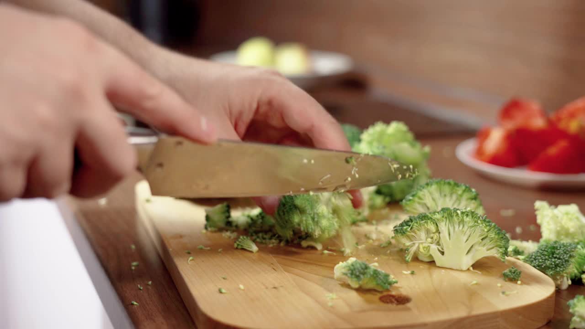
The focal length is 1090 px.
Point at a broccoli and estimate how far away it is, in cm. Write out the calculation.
Position in the image: (451, 238)
Edges: (395, 235), (508, 241)
Size in the image = sqrt((508 - 395)**2 + (241 - 235)**2) = 113 px
Physical size ~ 7.1 cm
Distance from the camera = focal length * physical size / size in the image = 1090 * 7.1 / 113 = 68.5 cm
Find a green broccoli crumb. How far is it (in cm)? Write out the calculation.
Position in the image: (363, 275)
Edges: (334, 268), (397, 282)
Size in the image = sqrt((397 - 334)**2 + (282 - 268)**2) = 65 px
Physical size ~ 3.8 cm
Distance from the camera = focal length * physical size / size in the image = 1090 * 3.8 / 65 = 63.7 cm
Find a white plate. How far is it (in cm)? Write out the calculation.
Position in the image: (318, 66)
Edges: (209, 58), (352, 69)
Size in the image = sqrt((352 - 209)**2 + (69 - 58)**2) = 143 px
Physical size ~ 20.3 cm
Distance from the camera = focal length * physical size / size in the image = 1090 * 20.3 / 143 = 154.7 cm
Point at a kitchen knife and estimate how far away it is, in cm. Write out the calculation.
Position in the image: (255, 168)
Edges: (140, 163), (412, 175)
Size in the image = sqrt((412 - 140)**2 + (175 - 163)**2) = 272 px
Physical size ~ 17.1 cm
Distance from the camera = focal length * physical size / size in the image = 1090 * 17.1 / 272 = 68.5 cm
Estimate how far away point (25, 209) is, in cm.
86.4
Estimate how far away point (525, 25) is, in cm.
122.0
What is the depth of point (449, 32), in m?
1.386
